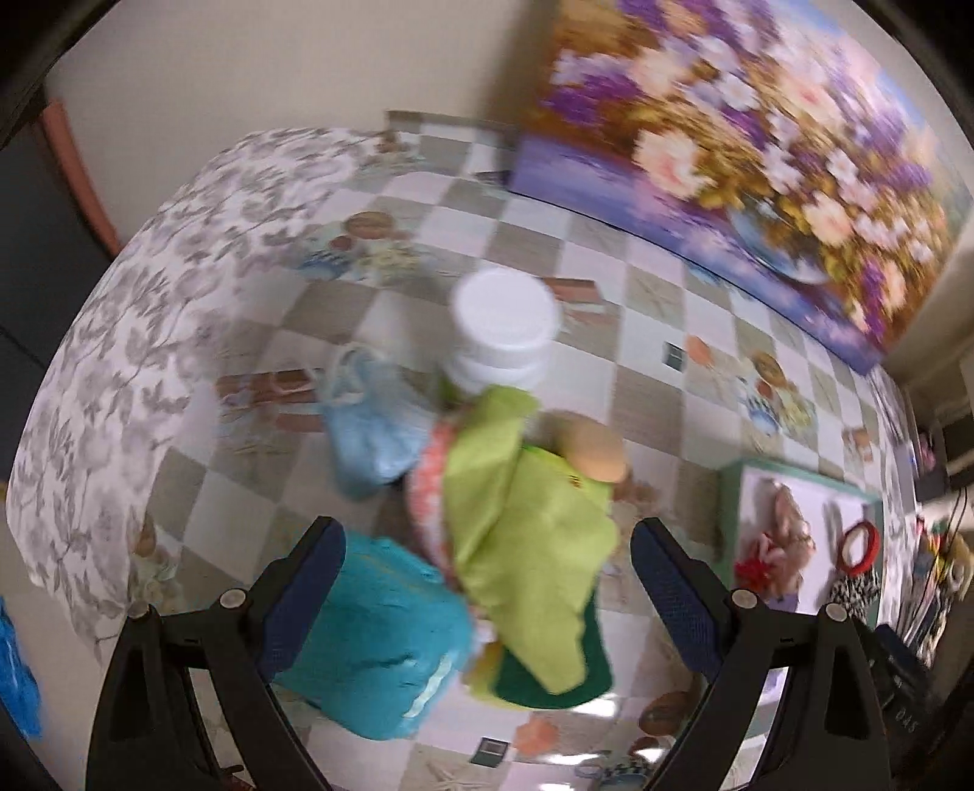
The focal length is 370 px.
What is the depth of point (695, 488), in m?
0.25
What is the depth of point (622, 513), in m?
0.24
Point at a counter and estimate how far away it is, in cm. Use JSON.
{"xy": [644, 378], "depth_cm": 28.0}
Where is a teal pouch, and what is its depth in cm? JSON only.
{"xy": [378, 638], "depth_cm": 12.1}
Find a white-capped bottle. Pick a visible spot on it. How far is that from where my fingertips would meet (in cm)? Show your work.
Where the fingertips would meet: at (484, 515), depth ≈ 13.1 cm
White-capped bottle: at (501, 331), depth ≈ 16.0 cm
Forward = object depth − fingertip depth = 16.0 − 13.1 = 2.9 cm
Right of the fingertips ≈ 0.8 cm
Down from the fingertips ≈ -7.2 cm
Total distance = √(forward² + right² + down²) = √(2.9² + 0.8² + (-7.2)²) = 7.8 cm
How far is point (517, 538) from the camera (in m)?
0.18
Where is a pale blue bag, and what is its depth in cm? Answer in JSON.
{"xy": [371, 439], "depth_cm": 20.7}
